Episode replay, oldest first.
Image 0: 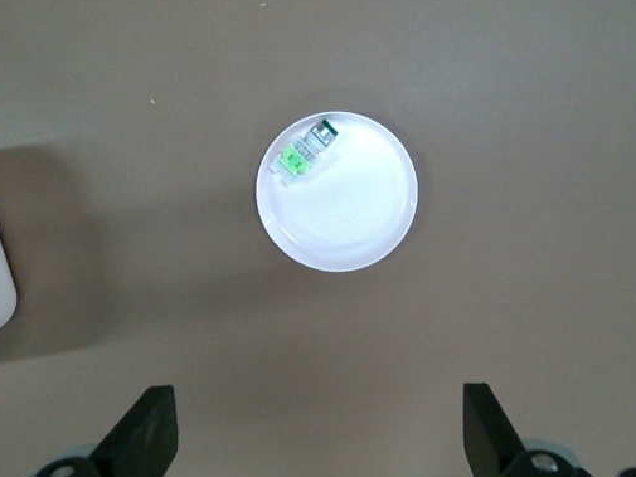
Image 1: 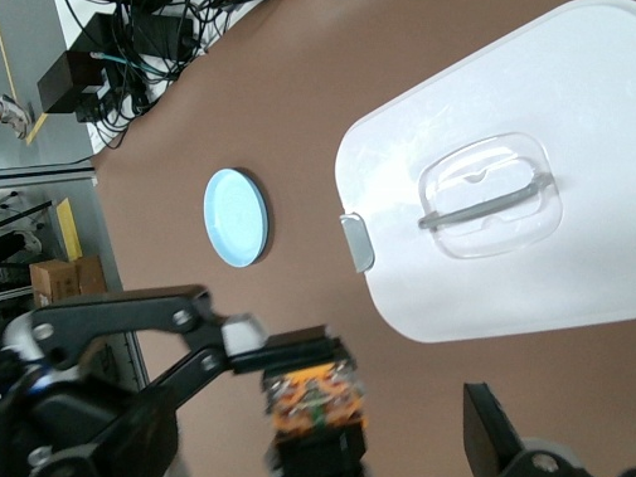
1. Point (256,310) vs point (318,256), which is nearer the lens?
point (318,256)
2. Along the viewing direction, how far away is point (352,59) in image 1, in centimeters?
67.1 cm
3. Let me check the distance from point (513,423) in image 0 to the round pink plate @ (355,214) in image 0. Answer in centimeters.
34.0 cm
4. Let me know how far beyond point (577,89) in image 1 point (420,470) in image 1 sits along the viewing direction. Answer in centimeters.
38.9 cm
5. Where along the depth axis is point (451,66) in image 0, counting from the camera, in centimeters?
53.0 cm
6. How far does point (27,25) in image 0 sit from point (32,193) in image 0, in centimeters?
19.2 cm
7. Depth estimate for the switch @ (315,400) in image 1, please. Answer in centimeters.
24.6 cm
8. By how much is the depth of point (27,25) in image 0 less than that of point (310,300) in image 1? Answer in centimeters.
26.9 cm
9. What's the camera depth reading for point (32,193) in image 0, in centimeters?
60.2 cm
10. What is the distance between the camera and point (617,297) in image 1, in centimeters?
34.8 cm
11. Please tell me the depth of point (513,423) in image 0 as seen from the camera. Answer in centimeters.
61.9 cm
